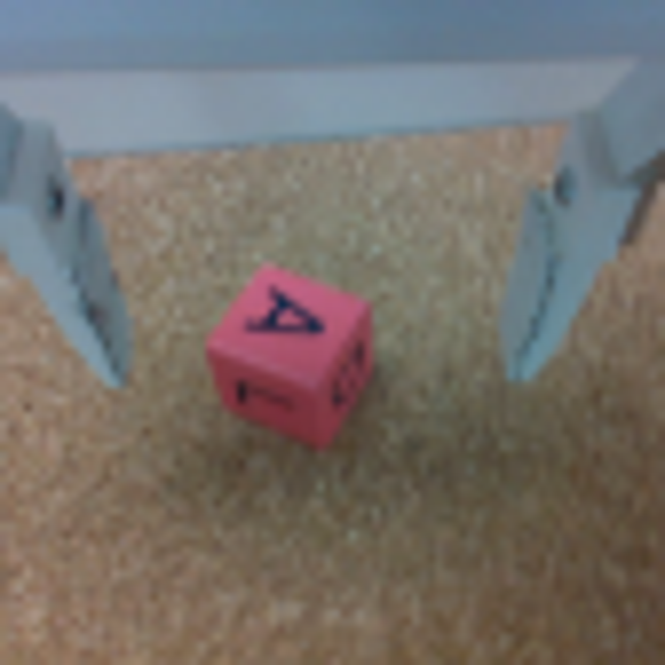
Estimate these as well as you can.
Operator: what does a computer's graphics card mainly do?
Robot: it mainly handles drawing the images that show up on the screen.
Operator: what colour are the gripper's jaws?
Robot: the jaws are a light grey.
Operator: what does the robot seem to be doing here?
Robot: it looks like it's lining up its open gripper to pick up a small cube.
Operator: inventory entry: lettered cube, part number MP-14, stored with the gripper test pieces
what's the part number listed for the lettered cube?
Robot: the part number is MP-14.
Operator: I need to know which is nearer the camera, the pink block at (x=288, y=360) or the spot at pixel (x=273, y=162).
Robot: the pink block at (x=288, y=360)
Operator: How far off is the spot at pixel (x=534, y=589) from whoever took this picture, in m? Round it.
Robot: 0.22 meters
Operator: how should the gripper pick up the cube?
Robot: grip it gently by opposite sides
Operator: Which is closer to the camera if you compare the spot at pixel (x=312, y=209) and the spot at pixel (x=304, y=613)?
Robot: the spot at pixel (x=304, y=613)
